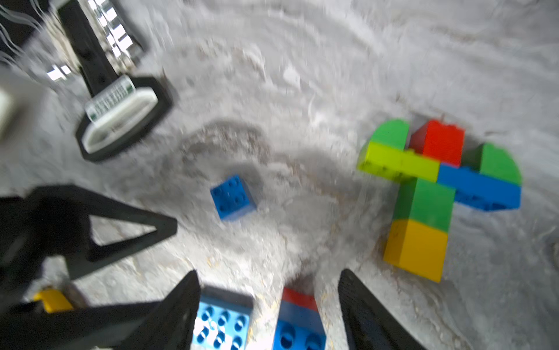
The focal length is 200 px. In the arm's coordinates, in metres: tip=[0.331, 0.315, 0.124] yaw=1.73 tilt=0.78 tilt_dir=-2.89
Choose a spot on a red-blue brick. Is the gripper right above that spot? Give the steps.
Red-blue brick: pixel (297, 321)
Going straight down, the gripper lands at: (282, 259)
Error right in the picture ≈ 0.013 m
Error up in the picture ≈ -0.029 m
Picture right, in the arm's axes = (cos(yaw), sin(yaw)) = (cos(1.73), sin(1.73)) = (-0.159, 0.987)
Picture up, in the arm's axes = (-sin(yaw), cos(yaw)) = (-0.987, -0.159)
Move = error right × picture right + error up × picture up = 0.013 × (-0.159, 0.987) + (-0.029) × (-0.987, -0.159) = (0.027, 0.017) m
Target = tip + move = (0.331, 0.315) + (0.027, 0.017) = (0.358, 0.332) m
Length of the move = √(0.027² + 0.017²) = 0.032 m
Lined up (within 0.02 m)? 0.032 ≥ 0.02, so no
